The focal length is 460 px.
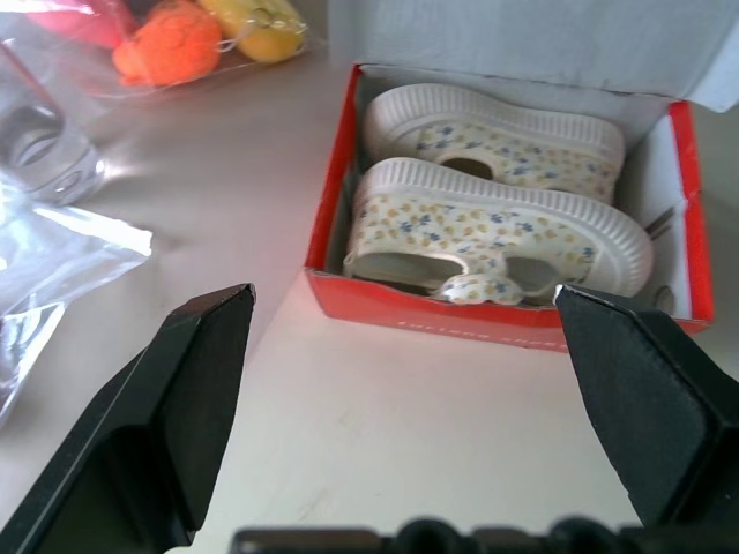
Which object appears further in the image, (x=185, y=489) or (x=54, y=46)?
(x=54, y=46)

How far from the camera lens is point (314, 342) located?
27.2cm

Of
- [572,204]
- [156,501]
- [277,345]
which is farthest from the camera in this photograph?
[277,345]

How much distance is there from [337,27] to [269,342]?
0.603 feet

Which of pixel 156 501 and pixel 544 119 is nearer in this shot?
pixel 156 501

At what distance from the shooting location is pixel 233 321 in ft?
0.286

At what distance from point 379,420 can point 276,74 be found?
259mm

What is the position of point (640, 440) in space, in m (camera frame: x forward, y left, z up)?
(0.073, -0.044, -0.026)

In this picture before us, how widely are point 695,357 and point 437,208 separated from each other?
16.0 cm

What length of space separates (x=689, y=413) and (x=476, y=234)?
16.2cm

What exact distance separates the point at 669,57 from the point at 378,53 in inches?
5.96

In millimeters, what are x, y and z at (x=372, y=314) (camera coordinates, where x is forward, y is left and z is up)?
(253, -1, -19)

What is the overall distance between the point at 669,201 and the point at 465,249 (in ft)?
0.397

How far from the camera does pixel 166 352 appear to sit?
6.9 centimetres

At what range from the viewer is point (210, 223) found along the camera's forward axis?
294 millimetres

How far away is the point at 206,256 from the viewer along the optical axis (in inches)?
11.25

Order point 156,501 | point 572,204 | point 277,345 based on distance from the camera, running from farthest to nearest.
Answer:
point 277,345 > point 572,204 > point 156,501

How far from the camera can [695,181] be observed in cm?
22.8

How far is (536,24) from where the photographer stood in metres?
0.229

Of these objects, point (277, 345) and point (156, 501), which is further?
point (277, 345)

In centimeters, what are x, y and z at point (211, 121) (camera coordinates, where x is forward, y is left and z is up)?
(32.5, 11.3, 11.4)

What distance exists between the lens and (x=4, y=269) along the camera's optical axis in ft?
0.891

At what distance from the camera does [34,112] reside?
0.260 meters
